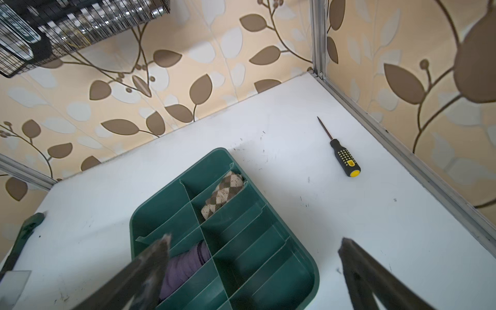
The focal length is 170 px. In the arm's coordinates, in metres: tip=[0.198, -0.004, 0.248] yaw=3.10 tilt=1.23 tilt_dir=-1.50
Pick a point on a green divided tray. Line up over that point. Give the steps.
Green divided tray: at (260, 271)
Going straight down, the gripper lands at: (301, 295)
Gap right in the picture ≈ -0.049 m
Gap up in the picture ≈ 0.024 m
Picture right, in the arm's axes = (cos(yaw), sin(yaw)) = (cos(3.10), sin(3.10)) = (-0.999, 0.042)
Picture up, in the arm's axes = (-sin(yaw), cos(yaw)) = (-0.042, -0.999)
Move = gap right · picture right + gap up · picture up = -0.049 · (-0.999, 0.042) + 0.024 · (-0.042, -0.999) = (0.048, -0.026) m
Target = tip + move = (0.198, -0.004) + (0.048, -0.026) = (0.246, -0.030) m
Length of the move = √(0.048² + (-0.026)²) = 0.055 m
Already lined up (within 0.02 m)? 0.055 ≥ 0.02, so no
